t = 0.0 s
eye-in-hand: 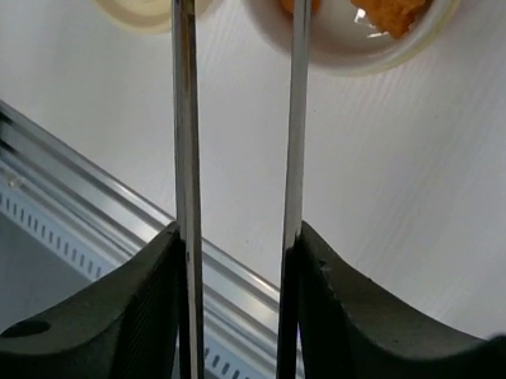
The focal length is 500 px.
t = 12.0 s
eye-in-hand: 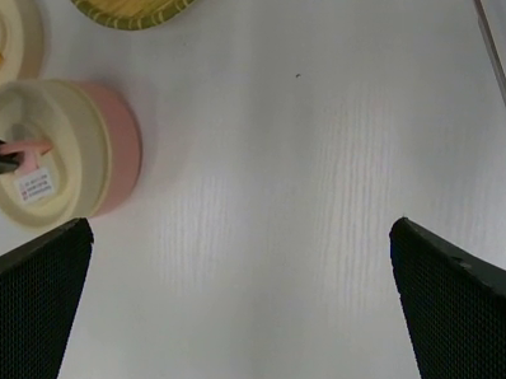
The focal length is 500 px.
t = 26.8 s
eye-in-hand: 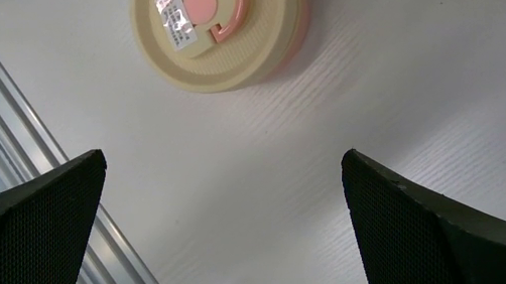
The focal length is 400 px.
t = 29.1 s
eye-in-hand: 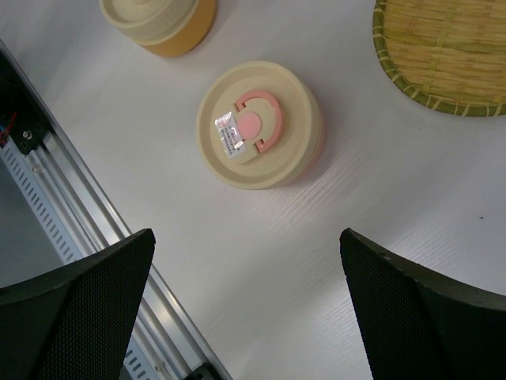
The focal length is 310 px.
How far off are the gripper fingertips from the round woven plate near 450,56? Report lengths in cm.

25 centimeters

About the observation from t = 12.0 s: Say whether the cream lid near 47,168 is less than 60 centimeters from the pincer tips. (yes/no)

Yes

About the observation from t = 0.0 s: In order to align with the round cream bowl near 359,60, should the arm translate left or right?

Right

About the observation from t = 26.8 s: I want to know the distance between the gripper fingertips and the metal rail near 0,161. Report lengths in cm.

38 centimeters

